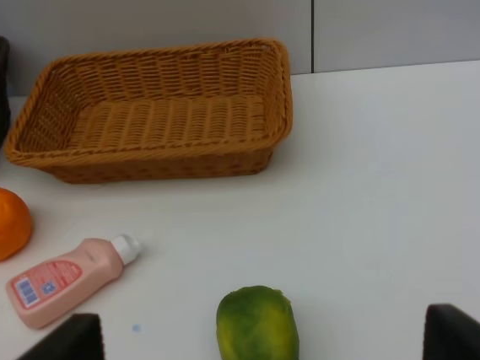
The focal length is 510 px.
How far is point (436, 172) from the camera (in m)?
0.53
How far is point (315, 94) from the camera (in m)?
0.66
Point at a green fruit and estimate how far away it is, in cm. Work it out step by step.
Pixel: (256, 340)
Opposite edges: (220, 349), (297, 334)
Apparent size = sqrt((297 - 220)^2 + (349 - 334)^2) = 78 px
Physical size: about 5.6 cm
Depth = focal length * physical size / apparent size = 510 * 5.6 / 78 = 36.6 cm
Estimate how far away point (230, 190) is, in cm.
54.8
